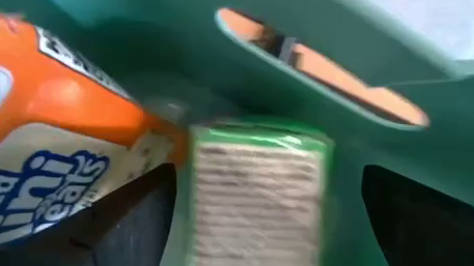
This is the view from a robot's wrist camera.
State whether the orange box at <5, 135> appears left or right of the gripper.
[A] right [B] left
B
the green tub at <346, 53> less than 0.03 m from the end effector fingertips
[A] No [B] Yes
A
